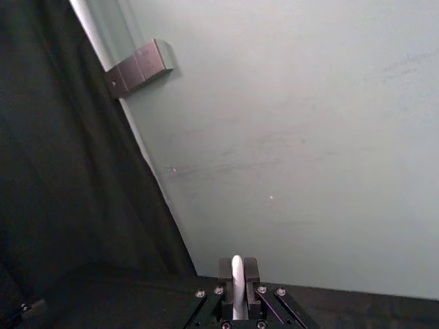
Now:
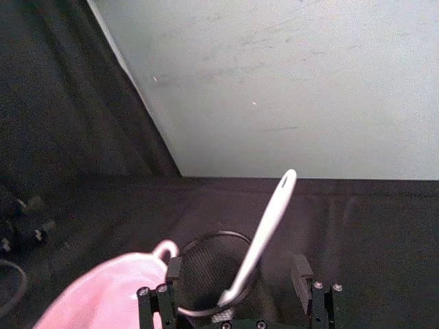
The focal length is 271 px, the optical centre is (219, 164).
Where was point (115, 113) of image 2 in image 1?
[133, 201]
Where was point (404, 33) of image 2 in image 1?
[415, 138]
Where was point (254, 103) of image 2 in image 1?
[271, 196]
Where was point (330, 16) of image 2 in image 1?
[342, 121]
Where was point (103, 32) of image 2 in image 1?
[131, 128]
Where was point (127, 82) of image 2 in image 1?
[147, 172]
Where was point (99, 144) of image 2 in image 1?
[112, 232]
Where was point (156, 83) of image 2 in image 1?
[175, 174]
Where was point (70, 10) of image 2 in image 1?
[105, 110]
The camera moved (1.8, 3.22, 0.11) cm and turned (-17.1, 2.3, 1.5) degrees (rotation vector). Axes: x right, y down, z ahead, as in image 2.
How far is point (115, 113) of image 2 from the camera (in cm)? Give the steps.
Same point in image 1: (133, 201)
Lens distortion: small
With the camera's turn undone = (133, 201) rotated by (17.1, -2.3, -1.5) degrees = (120, 122)
Parallax in y = 122 - 113 = 9 px, too small to triangulate
Estimated depth ≈ 95.5 cm
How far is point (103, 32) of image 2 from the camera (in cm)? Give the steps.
Same point in image 1: (131, 128)
Lens distortion: small
With the camera's turn undone = (131, 128) rotated by (17.1, -2.3, -1.5) degrees = (108, 41)
Parallax in y = 41 - 32 = 9 px, too small to triangulate
Estimated depth ≈ 86.8 cm
